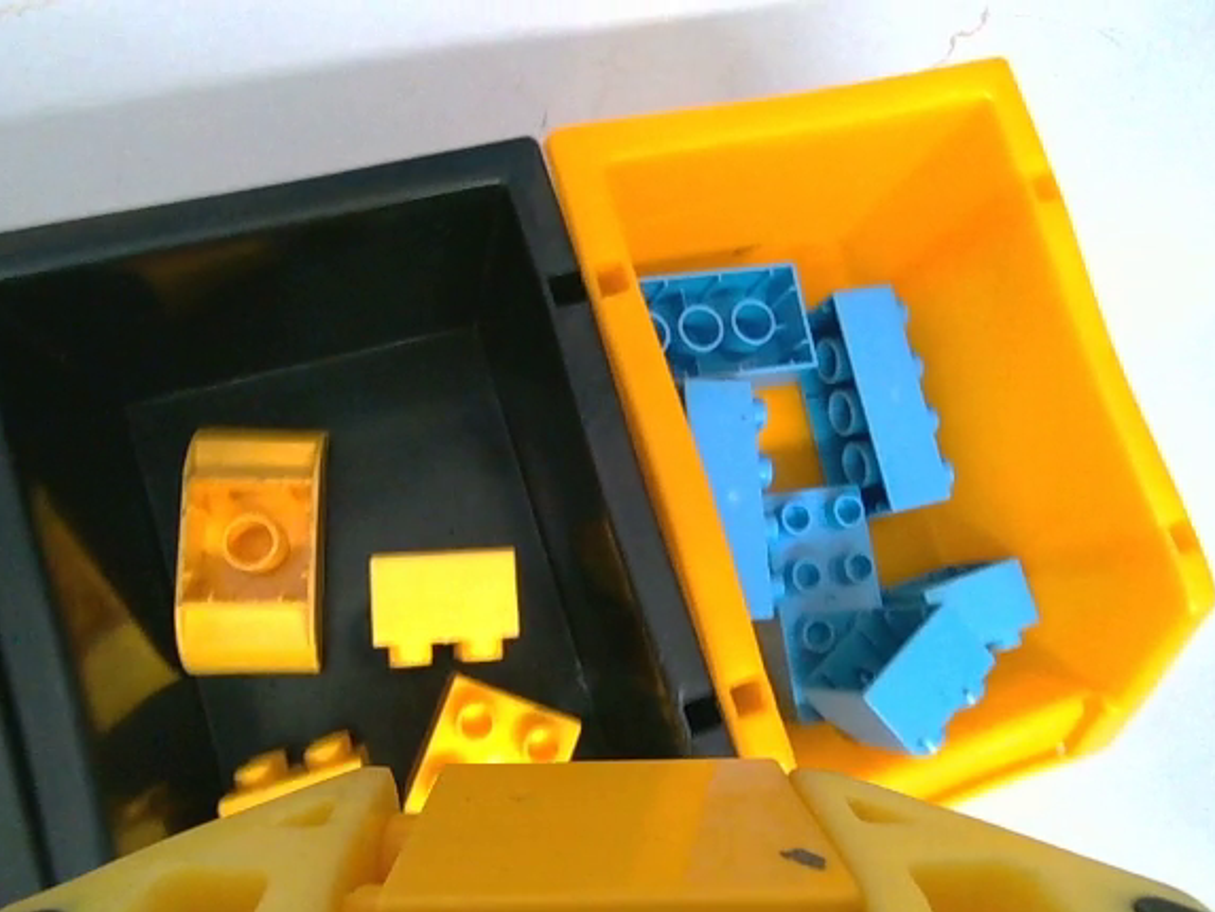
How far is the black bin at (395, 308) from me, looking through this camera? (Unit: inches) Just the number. 8.5
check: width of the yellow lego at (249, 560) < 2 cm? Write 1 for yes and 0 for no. 0
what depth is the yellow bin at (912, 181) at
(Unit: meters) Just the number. 0.230
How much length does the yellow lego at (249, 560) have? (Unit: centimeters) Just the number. 6.0
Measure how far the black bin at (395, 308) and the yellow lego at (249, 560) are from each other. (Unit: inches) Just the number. 2.9
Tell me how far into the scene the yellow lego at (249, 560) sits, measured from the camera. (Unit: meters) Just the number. 0.203
